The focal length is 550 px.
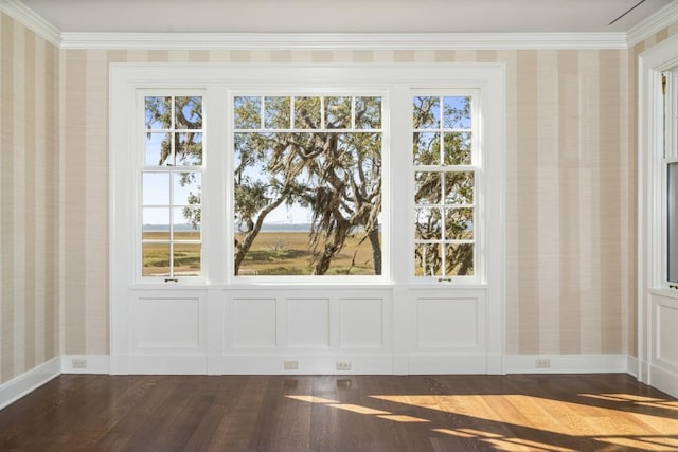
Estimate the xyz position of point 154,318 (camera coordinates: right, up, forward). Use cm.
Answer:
(-160, -80, 475)

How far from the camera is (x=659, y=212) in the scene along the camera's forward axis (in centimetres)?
436

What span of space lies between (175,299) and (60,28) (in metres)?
2.44

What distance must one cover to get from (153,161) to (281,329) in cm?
187

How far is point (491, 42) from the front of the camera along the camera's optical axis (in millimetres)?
4691

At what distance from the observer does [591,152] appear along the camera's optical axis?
186 inches

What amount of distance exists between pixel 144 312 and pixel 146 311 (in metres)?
0.02

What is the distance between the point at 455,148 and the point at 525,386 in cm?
208

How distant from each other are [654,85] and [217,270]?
3.87m

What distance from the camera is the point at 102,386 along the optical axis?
4.34 meters

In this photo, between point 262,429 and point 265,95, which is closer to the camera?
point 262,429

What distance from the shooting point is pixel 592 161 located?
4734 millimetres

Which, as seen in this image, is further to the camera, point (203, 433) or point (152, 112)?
point (152, 112)

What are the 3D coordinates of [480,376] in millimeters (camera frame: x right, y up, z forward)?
(1201, -1277, 4660)

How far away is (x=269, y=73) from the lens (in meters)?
4.71

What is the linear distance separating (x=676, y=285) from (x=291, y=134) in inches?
132

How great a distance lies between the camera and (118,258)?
470 centimetres

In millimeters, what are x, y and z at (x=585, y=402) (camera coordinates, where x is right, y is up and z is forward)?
(1780, -1279, 3967)

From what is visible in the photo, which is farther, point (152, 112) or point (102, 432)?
point (152, 112)

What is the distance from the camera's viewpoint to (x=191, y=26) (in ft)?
14.7

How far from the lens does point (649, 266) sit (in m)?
4.41
